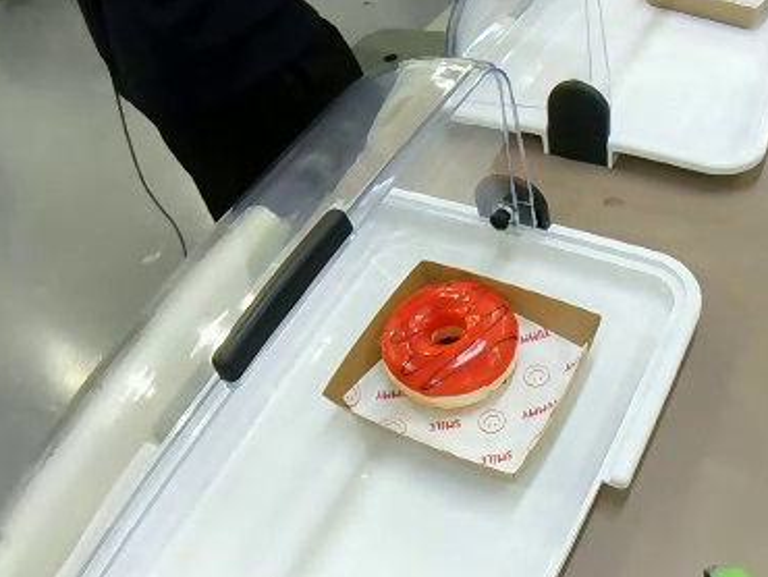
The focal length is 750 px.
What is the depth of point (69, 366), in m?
1.848
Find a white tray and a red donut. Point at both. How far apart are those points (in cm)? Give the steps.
White tray: at (416, 563), depth ≈ 43.9 cm
Red donut: at (451, 339), depth ≈ 49.5 cm
Gap across the image ≈ 13.7 cm
Depth gap = 49.5 - 43.9 = 5.6 cm
Straight-line distance = sqrt(gap across the image^2 + depth gap^2) = sqrt(13.7^2 + 5.6^2) = 14.8 cm
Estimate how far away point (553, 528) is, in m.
0.438
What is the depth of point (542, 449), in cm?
46.9
